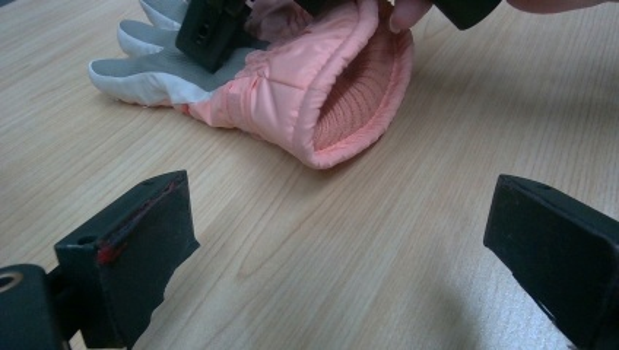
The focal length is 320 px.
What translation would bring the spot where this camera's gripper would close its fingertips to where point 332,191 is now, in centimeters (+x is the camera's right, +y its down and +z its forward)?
(0.1, 0.0, 2.9)

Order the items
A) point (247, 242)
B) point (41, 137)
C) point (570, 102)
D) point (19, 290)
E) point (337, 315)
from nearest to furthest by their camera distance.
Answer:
point (19, 290) < point (337, 315) < point (247, 242) < point (570, 102) < point (41, 137)

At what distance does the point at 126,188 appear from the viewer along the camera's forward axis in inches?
6.32

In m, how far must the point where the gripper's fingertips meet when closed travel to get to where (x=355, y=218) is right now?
0.024

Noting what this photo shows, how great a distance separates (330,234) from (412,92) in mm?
98

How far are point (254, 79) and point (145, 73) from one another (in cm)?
8.2

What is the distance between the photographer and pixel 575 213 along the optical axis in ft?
0.219

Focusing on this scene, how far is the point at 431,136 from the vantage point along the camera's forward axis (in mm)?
156

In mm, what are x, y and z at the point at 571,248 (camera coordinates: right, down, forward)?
(55, 15, 66)

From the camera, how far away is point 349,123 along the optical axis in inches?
5.79

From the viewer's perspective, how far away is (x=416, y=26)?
221mm

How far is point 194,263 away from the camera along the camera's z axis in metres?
0.129

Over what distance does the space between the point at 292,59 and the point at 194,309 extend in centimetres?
10.7

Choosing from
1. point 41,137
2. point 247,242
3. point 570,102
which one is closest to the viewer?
point 247,242

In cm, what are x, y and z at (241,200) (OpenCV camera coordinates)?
(-3.1, 1.2, 14.7)

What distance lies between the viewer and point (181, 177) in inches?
3.46

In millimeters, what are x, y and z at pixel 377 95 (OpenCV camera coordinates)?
(33, -39, 154)

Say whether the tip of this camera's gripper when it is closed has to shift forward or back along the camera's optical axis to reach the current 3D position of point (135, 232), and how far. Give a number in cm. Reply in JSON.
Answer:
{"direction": "back", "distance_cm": 4.6}

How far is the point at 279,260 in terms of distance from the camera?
12.6 centimetres

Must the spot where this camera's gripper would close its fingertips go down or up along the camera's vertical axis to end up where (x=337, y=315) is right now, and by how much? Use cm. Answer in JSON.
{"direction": "down", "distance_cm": 4.1}

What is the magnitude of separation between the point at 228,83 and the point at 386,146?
8.4 centimetres

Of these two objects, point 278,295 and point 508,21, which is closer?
point 278,295

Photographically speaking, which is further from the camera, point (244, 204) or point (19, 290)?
point (244, 204)

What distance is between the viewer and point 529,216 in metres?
0.077

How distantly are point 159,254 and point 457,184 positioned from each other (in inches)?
4.64

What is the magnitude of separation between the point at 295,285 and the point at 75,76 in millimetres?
245
